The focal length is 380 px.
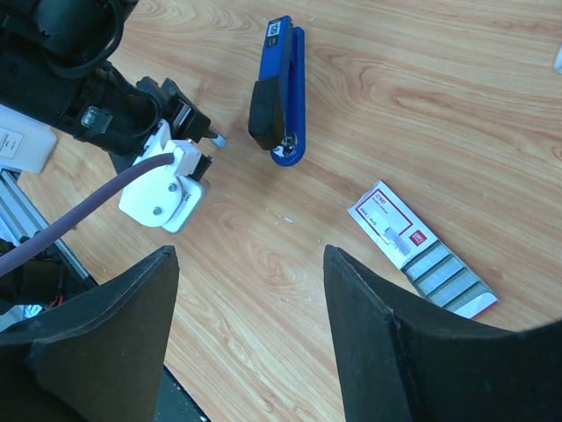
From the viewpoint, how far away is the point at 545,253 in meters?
0.276

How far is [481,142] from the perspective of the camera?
0.308 meters

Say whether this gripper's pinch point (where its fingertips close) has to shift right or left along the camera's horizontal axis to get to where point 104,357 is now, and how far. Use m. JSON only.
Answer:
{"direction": "left", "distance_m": 0.023}

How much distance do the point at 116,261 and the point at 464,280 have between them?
399 mm

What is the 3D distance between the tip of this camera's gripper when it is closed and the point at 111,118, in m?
0.184

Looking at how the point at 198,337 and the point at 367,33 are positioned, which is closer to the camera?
the point at 367,33

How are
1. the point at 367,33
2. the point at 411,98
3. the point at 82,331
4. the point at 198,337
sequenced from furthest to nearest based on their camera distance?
1. the point at 198,337
2. the point at 367,33
3. the point at 411,98
4. the point at 82,331

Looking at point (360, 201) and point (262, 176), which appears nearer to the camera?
point (360, 201)

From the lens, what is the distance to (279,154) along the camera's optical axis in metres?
0.381

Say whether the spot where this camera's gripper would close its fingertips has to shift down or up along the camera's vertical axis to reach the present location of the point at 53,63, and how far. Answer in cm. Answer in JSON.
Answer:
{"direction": "up", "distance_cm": 11.0}

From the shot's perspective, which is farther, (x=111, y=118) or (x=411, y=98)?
(x=411, y=98)

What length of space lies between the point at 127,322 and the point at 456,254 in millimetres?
274

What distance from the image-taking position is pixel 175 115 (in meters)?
0.280

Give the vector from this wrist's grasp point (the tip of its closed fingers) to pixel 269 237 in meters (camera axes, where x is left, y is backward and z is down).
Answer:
(-0.001, -0.231, 0.010)

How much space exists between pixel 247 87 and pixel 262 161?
0.096m

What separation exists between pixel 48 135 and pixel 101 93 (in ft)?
1.373

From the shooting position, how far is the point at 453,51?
0.332 metres

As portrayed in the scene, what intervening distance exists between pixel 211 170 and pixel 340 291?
338 mm

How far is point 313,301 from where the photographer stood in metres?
0.346

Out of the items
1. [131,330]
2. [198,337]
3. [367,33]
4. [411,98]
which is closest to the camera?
[131,330]

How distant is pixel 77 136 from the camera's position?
0.273 metres

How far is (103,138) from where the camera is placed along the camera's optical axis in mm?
276

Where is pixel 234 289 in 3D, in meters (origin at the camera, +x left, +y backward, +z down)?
(0.049, -0.388, 0.081)

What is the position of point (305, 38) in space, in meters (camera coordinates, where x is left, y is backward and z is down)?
(-0.025, -0.406, -0.185)

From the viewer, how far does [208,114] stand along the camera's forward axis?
452mm

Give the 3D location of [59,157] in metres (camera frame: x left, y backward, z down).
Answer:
(0.366, -0.591, -0.088)

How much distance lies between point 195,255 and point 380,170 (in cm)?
21.8
